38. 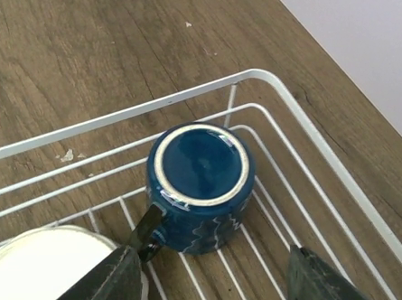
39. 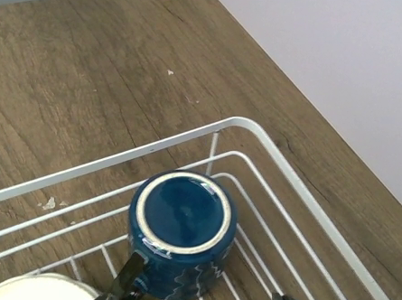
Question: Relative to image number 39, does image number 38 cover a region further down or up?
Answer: down

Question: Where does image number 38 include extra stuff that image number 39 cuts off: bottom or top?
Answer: bottom

